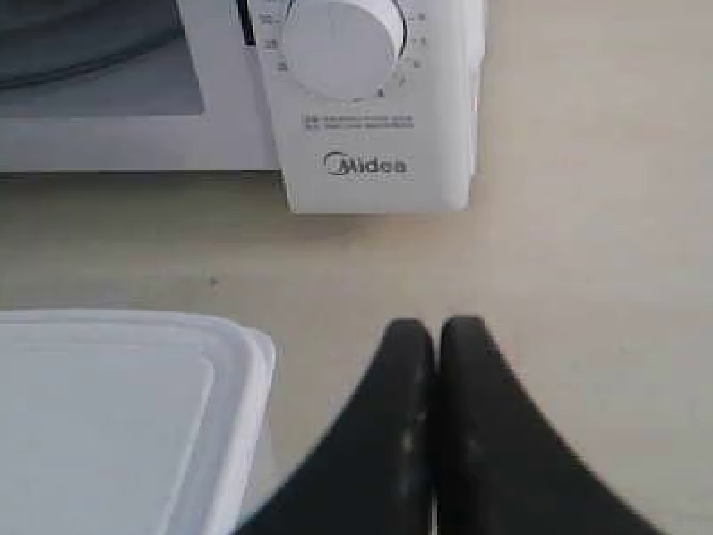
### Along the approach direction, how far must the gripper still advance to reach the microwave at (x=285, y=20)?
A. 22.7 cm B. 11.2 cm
A. 22.7 cm

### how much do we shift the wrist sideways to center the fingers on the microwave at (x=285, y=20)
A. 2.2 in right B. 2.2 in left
B. 2.2 in left

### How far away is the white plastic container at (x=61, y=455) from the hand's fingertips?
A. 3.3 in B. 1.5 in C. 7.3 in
C. 7.3 in

